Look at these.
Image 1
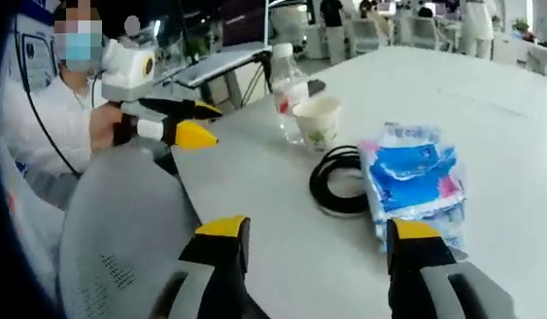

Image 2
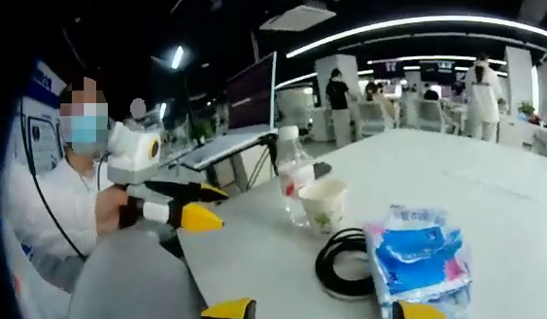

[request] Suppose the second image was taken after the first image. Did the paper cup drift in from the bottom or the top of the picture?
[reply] the top
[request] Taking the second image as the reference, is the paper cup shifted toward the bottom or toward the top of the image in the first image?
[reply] toward the top
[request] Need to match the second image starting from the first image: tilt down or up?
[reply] up
